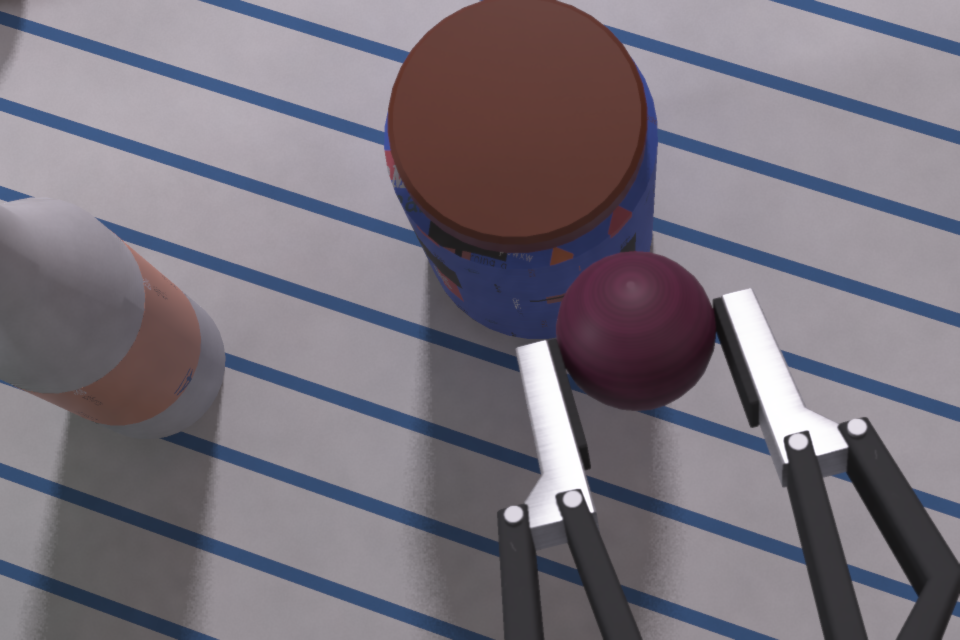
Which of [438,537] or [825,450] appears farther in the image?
[438,537]

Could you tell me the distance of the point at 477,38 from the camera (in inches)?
21.16

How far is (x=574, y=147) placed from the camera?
52.8cm

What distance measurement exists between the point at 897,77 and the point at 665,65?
91 mm

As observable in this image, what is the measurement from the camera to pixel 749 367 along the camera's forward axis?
44.0 cm

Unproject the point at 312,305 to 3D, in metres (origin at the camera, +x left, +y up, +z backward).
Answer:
(0.066, 0.006, -0.675)

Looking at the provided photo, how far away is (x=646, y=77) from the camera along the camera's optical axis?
682mm

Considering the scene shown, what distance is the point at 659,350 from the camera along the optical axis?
17.26 inches

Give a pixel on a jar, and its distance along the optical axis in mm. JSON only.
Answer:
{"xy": [521, 156], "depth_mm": 529}

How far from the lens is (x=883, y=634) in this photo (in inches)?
24.87

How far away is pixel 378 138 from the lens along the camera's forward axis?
0.686 m

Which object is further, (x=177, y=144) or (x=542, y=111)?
(x=177, y=144)

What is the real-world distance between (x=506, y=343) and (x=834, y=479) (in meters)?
0.135

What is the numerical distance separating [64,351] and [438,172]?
0.128m

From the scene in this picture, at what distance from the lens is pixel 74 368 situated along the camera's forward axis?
21.04 inches

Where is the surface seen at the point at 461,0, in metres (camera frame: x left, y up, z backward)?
(0.008, 0.130, -0.695)

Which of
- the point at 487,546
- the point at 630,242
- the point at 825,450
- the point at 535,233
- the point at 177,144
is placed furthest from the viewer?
the point at 177,144

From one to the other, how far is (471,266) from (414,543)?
14.5cm
